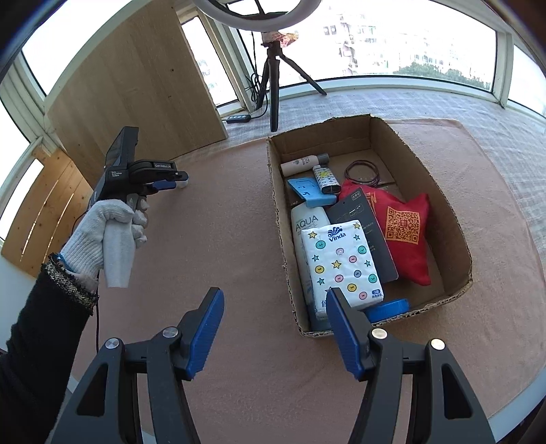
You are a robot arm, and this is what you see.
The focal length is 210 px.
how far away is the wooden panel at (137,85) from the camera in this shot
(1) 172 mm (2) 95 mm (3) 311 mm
3
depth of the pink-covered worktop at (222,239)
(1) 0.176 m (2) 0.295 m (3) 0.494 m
2
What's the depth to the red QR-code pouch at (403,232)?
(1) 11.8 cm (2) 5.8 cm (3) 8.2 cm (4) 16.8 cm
4
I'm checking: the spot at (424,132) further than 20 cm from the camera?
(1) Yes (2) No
1
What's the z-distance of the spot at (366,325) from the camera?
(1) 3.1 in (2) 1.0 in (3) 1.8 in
1
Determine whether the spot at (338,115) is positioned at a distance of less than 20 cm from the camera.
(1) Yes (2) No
2
